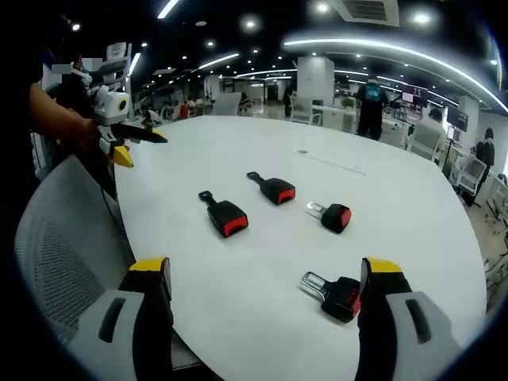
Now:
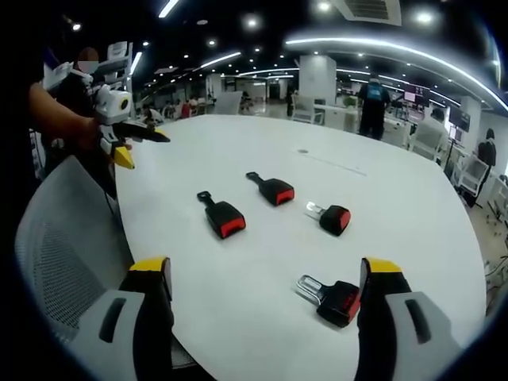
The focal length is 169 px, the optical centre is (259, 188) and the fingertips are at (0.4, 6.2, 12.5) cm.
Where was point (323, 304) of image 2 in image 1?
[327, 300]
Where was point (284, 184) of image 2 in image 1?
[285, 183]
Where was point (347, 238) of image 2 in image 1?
[348, 236]
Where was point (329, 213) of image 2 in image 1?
[330, 211]
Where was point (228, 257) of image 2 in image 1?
[231, 256]
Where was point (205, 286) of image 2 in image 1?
[208, 284]
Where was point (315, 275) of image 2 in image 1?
[318, 272]
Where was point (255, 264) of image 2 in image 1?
[258, 262]
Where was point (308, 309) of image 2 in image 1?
[312, 305]
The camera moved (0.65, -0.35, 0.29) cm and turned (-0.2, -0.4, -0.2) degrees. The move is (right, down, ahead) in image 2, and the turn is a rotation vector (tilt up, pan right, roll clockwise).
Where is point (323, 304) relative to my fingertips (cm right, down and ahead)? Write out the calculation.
Same point in image 1: (327, 300)
Lens distortion: too large to triangulate
Estimated depth ~ 14.7 cm
Right of the camera ~ 7.2 cm
Down from the camera ~ 13.1 cm
Offset = (right, down, depth) - fingertips = (7.2, 13.1, 14.7) - (0.4, 6.2, 12.5) = (6.8, 6.9, 2.2) cm
Would closing now pinch that exact spot? no
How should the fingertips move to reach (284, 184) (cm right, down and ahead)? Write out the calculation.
Same point in image 1: (285, 183)
Lens distortion: small
Without the rotation = (285, 183) rotated by (0.2, 0.4, 0.2) degrees = (286, 182)
Parallax in x = 286 - 284 = 2 px, too small to triangulate
Estimated depth ~ 35.8 cm
Right of the camera = (x - centre x) * depth / focal length = (284 - 259) * 35.8 / 169 = 5.3 cm
Down from the camera = (y - centre y) * depth / focal length = (184 - 188) * 35.8 / 169 = -0.8 cm
Offset = (right, down, depth) - fingertips = (5.3, -0.8, 35.8) - (0.4, 6.2, 12.5) = (4.9, -7.0, 23.3) cm
Would closing now pinch that exact spot? no
